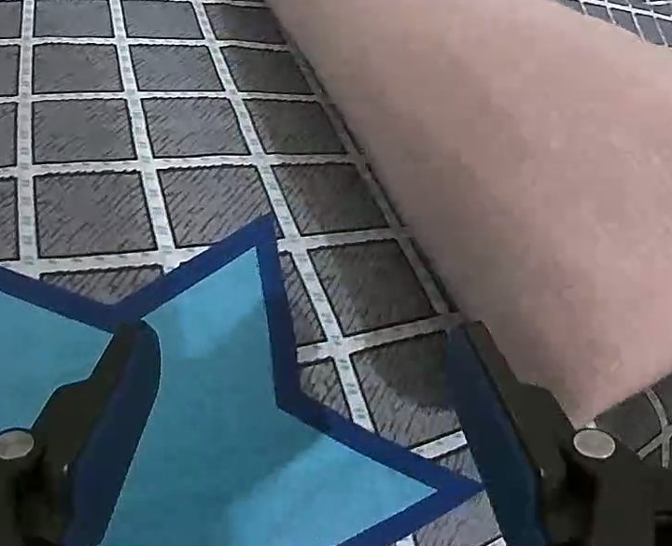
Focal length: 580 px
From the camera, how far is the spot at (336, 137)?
Roughly 23.1 centimetres.

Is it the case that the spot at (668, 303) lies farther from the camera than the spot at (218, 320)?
No.

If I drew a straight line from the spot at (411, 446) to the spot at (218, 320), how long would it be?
My estimate is 6.8 centimetres.

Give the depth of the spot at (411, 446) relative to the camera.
I'd estimate 16.7 centimetres.

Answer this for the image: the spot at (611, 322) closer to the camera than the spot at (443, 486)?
Yes.

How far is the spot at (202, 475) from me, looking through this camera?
I'd say 14.3 centimetres.

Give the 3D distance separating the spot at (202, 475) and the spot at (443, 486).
Close to 7.2 centimetres.

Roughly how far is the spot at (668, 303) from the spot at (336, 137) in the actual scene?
Approximately 14.5 centimetres.

